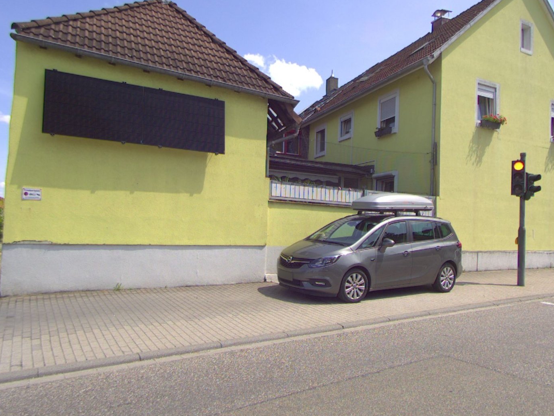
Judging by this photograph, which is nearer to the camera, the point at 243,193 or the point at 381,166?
the point at 243,193

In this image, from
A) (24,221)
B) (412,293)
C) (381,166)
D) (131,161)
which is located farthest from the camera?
(381,166)

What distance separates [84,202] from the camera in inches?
288

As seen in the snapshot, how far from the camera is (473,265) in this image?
1277 centimetres

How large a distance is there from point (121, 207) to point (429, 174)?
8.95m

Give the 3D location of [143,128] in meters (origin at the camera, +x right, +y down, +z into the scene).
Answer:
(-2.63, -1.49, 7.68)

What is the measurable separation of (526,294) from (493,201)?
514cm

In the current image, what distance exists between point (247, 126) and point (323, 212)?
2850 mm

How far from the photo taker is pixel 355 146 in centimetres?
1602

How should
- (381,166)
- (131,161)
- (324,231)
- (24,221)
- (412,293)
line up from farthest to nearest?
1. (381,166)
2. (324,231)
3. (412,293)
4. (131,161)
5. (24,221)

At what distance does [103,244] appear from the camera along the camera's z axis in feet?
24.6

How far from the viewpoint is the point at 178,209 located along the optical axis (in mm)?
8178

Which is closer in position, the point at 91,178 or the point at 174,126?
the point at 91,178

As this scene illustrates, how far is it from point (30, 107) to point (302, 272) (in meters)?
5.70

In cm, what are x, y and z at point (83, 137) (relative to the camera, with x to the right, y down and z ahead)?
(-365, -127, 732)

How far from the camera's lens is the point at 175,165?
8157 mm

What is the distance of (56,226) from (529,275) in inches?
477

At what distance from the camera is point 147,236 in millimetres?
7865

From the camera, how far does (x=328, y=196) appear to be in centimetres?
1023

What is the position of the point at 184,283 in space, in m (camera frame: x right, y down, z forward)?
(-1.96, 1.53, 8.24)

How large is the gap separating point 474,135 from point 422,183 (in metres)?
2.23

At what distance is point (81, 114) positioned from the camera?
7.12 m

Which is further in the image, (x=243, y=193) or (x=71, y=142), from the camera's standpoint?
(x=243, y=193)
